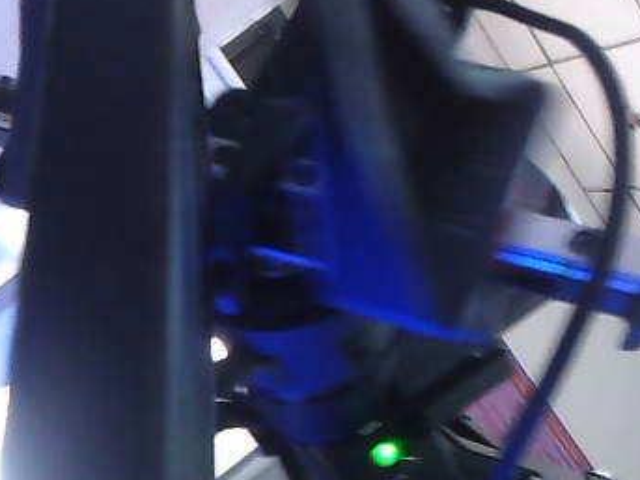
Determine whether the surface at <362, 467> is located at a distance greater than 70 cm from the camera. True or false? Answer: false
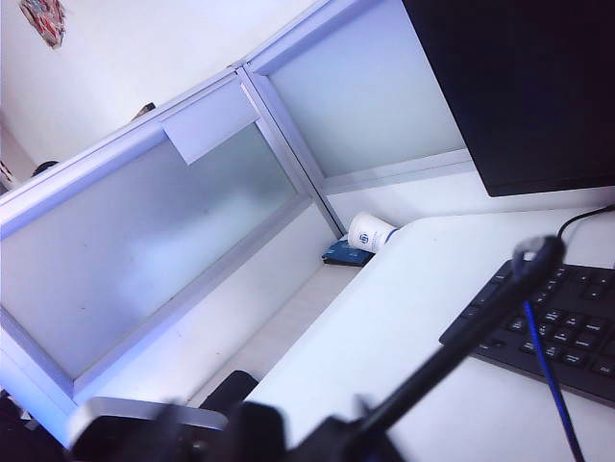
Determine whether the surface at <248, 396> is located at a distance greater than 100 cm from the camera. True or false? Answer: false
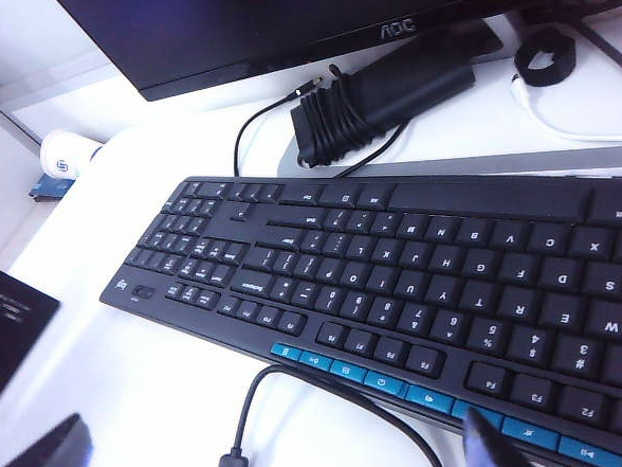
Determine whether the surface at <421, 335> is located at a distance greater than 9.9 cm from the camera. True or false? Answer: true
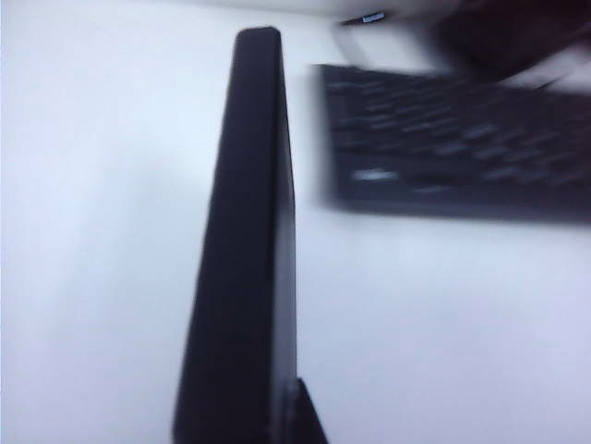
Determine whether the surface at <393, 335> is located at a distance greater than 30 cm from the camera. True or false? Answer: false
